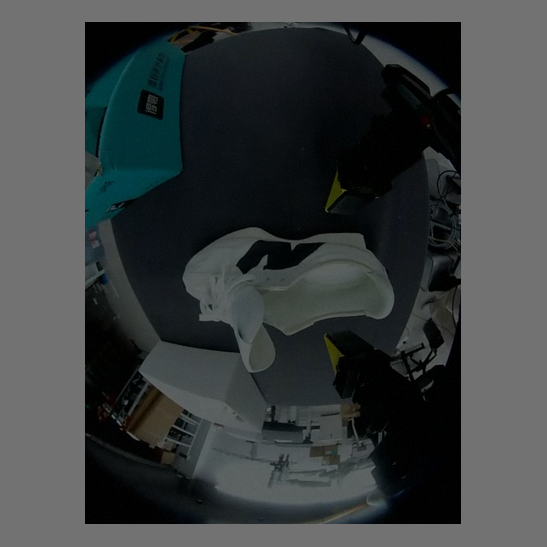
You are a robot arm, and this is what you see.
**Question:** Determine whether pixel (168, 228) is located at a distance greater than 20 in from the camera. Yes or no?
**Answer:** No

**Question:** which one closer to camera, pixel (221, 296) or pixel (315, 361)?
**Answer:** Pixel (221, 296)

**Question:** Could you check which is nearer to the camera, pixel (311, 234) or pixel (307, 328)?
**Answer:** Pixel (311, 234)

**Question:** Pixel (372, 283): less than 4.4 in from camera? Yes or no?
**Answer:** No

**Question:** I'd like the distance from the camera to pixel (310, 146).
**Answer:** 6.8 in

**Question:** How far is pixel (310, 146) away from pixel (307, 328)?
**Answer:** 12.2 in

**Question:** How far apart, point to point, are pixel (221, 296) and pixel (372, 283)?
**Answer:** 6.7 in

